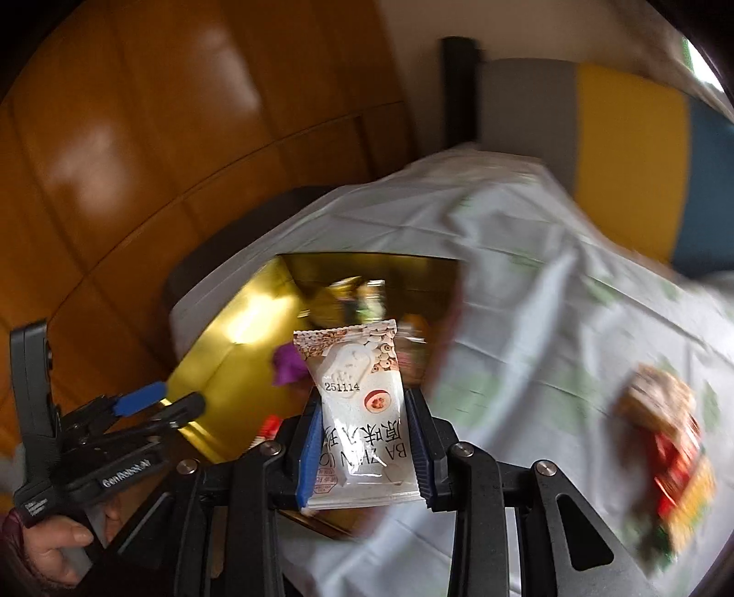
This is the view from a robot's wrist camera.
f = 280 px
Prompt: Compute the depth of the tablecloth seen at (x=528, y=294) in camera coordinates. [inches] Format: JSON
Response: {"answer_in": 11.1}

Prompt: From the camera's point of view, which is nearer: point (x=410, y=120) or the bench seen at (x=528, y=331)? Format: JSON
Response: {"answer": "bench seen at (x=528, y=331)"}

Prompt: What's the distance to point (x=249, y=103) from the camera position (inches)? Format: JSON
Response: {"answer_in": 26.4}

